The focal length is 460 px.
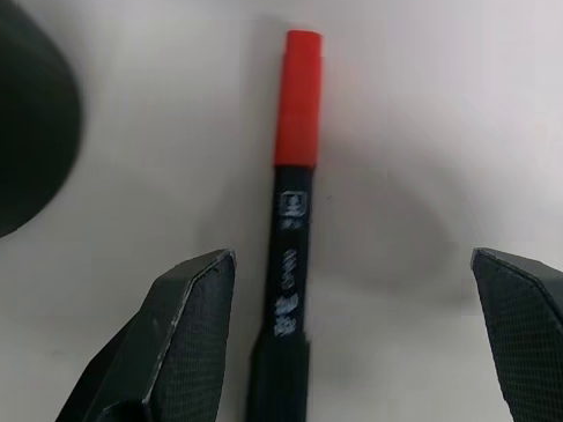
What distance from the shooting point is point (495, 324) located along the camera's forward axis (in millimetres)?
87

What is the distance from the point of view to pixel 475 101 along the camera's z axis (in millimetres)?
113

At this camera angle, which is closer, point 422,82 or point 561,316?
point 561,316

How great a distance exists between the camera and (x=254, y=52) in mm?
118

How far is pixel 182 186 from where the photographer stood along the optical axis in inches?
4.52

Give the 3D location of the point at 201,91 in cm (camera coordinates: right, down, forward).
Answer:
(-2.0, -3.0, 11.8)

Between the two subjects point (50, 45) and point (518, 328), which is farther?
point (50, 45)

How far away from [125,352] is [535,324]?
63 mm

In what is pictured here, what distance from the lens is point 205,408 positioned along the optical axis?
0.078 meters

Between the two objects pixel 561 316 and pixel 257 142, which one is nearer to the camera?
pixel 561 316

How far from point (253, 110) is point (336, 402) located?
0.074 meters

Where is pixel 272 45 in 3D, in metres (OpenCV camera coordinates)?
(-0.002, -0.042, 0.118)

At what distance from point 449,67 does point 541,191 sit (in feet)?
0.127

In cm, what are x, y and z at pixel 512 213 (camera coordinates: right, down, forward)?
(5.6, 0.1, 10.8)

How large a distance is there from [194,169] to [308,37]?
1.67 inches

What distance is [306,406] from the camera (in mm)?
104

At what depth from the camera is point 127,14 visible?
0.123 m

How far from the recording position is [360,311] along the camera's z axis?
0.107 meters

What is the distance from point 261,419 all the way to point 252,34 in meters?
0.094

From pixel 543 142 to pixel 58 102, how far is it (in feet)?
0.386

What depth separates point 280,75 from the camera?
4.61 inches
